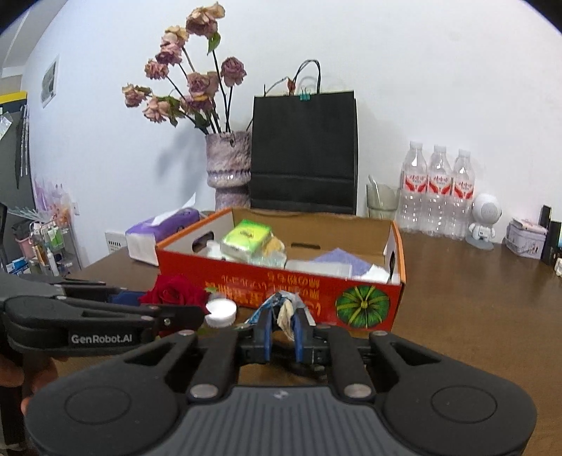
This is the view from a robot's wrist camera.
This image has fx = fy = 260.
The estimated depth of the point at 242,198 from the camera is 700 mm.
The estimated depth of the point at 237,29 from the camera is 578 mm.
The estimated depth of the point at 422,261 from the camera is 455 mm.
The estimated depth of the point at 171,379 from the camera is 62 mm.
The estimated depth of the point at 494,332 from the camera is 249 mm.
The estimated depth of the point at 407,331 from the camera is 279 mm.
